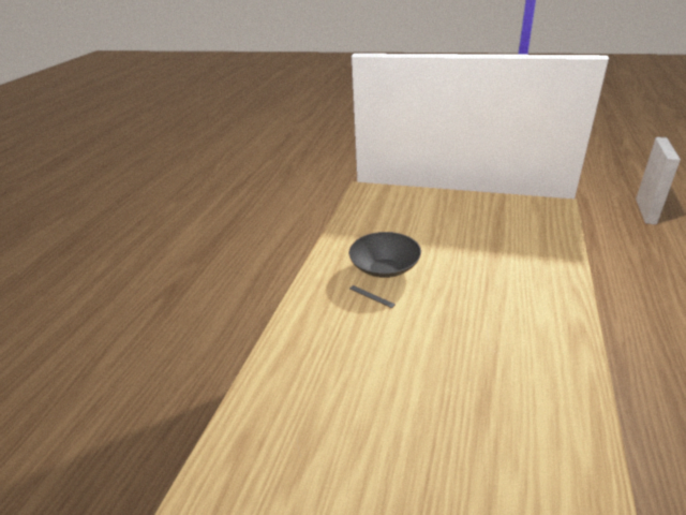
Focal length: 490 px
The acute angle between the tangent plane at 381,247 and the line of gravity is 49 degrees.
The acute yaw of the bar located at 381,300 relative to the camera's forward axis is 49 degrees.
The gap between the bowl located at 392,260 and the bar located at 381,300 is 3 cm.
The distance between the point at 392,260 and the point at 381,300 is 12 cm.
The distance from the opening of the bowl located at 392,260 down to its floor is 4 cm.
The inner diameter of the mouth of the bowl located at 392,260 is 13 cm.
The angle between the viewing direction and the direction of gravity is 55 degrees.
